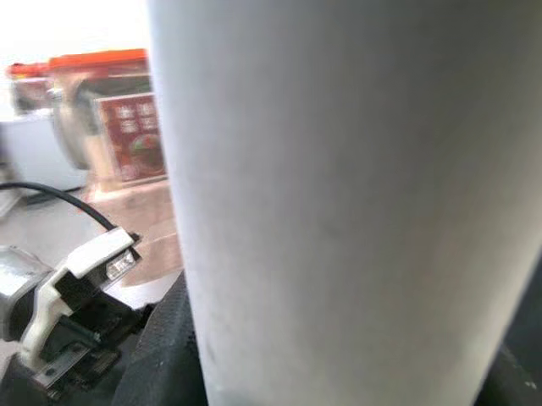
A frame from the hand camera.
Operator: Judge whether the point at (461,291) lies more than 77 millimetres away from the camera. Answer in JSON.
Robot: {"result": false}
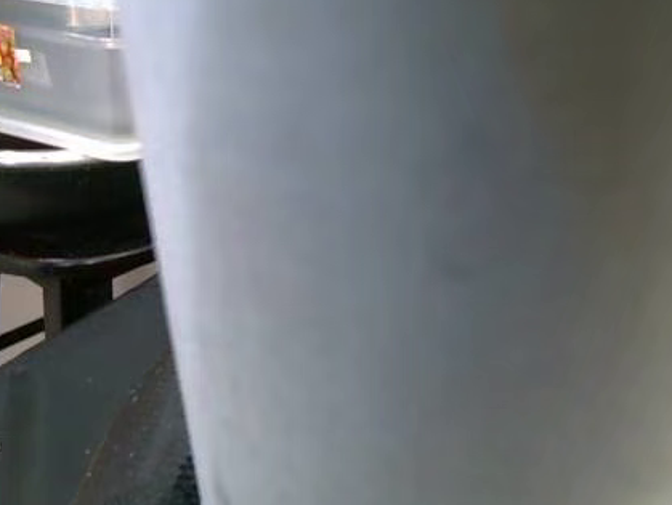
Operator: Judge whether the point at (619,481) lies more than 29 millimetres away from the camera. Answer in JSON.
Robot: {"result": true}
